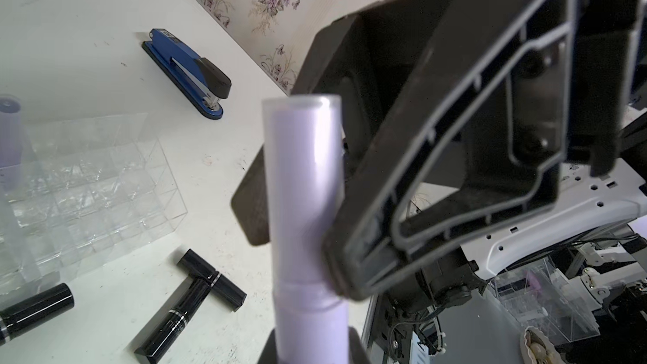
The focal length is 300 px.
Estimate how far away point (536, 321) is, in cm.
79.3
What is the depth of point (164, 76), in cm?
45.8
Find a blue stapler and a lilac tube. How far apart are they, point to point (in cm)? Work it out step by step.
Blue stapler: pixel (199, 79), depth ≈ 44.8 cm
Lilac tube: pixel (302, 121), depth ≈ 5.5 cm
Difference across the image ≈ 21.3 cm
Depth difference = 44.8 − 5.5 = 39.3 cm
Straight-line distance = √(difference across the image² + depth difference²) = √(21.3² + 39.3²) = 44.7 cm
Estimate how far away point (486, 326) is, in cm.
65.5
